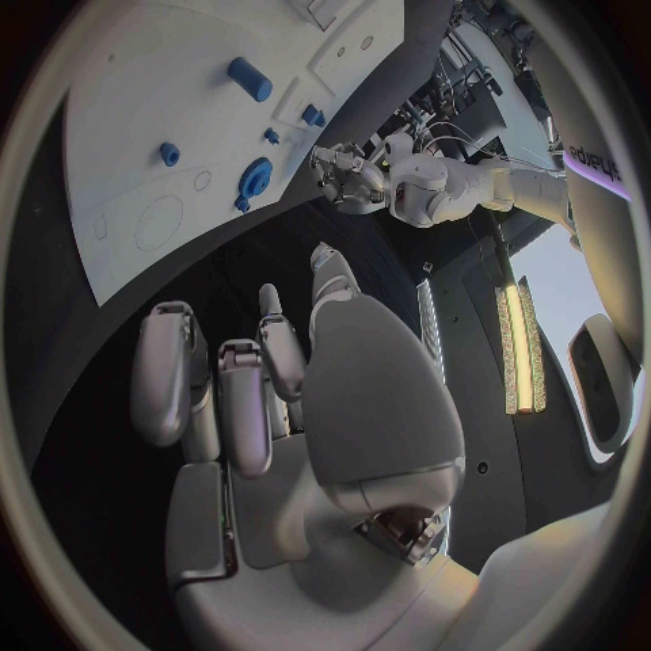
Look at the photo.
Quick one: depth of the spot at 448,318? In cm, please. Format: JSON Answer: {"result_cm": 219.7}
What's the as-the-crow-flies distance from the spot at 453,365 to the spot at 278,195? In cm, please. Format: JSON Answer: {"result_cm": 227.0}
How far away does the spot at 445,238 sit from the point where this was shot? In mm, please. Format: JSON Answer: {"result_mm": 2490}
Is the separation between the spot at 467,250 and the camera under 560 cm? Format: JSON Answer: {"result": true}
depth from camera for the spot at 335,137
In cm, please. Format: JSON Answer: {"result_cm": 35.7}
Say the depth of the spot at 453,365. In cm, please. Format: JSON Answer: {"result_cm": 179.8}
